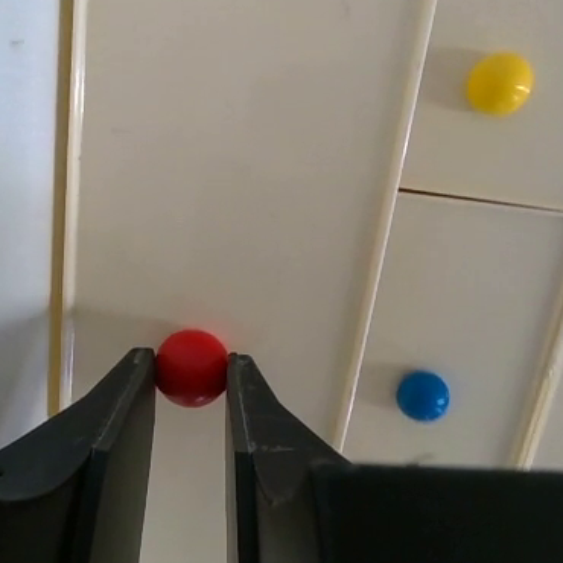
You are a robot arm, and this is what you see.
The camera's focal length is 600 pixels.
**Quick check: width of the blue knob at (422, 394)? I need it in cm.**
1.9 centimetres.

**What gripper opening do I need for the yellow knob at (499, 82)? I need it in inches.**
0.8 inches.

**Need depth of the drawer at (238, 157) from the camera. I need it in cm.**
13.3 centimetres.

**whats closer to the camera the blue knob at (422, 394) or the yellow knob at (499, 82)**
The yellow knob.

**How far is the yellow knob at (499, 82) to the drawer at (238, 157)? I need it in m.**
0.110 metres.

